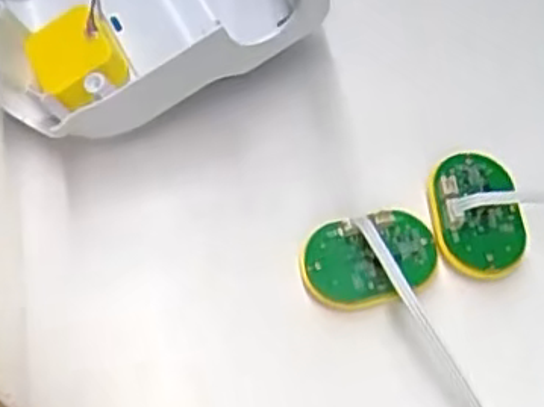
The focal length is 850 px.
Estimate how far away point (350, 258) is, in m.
0.332
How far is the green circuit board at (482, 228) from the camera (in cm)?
34.7
